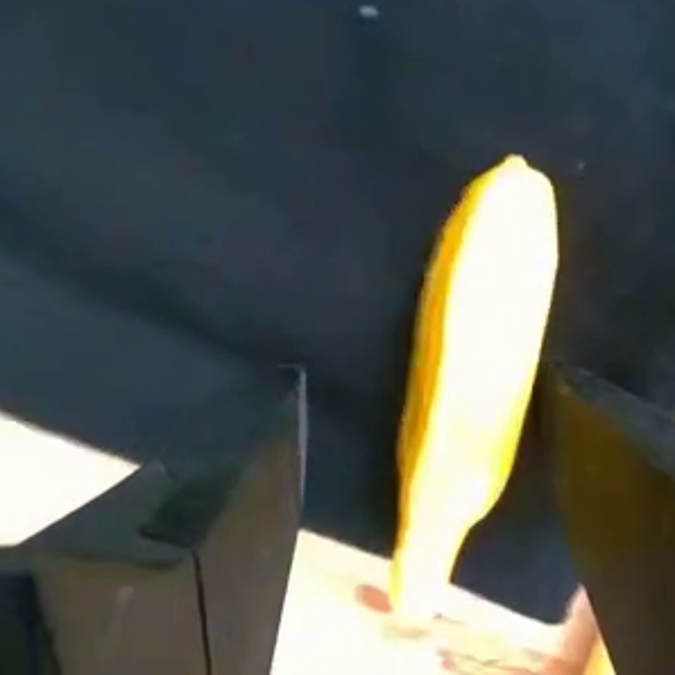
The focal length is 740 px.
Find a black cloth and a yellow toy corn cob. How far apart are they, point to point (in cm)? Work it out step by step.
Black cloth: at (71, 109), depth ≈ 10.1 cm
Yellow toy corn cob: at (494, 263), depth ≈ 9.8 cm
Offset across the image ≈ 6.2 cm
Depth offset = 10.1 − 9.8 = 0.3 cm
Straight-line distance = √(offset across the image² + depth offset²) = √(6.2² + 0.3²) = 6.2 cm
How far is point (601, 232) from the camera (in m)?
0.103
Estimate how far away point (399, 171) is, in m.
0.102
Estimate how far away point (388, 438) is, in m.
0.114
